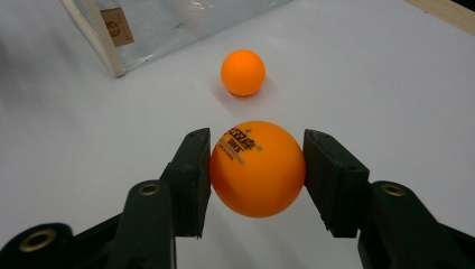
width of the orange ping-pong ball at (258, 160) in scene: 3.2 cm
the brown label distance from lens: 20.5 cm
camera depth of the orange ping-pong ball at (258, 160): 7.1 cm
